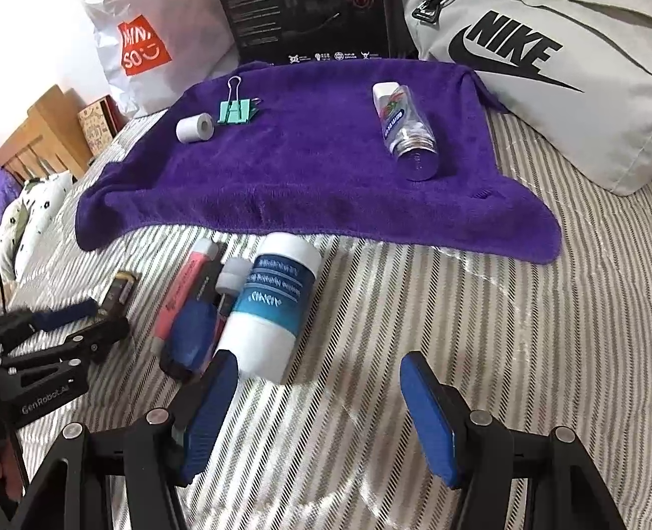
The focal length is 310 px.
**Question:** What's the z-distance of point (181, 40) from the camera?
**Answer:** 29.1 cm

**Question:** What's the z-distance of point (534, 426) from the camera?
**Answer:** 11.4 cm

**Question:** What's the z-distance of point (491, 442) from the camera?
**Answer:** 6.0 cm

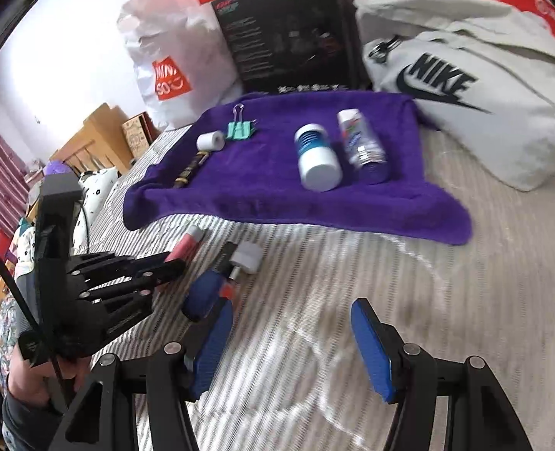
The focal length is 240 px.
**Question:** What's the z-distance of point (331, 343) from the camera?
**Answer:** 14.7 cm

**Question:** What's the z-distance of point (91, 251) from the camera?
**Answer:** 31.3 cm

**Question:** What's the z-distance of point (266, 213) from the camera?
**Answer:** 21.6 cm

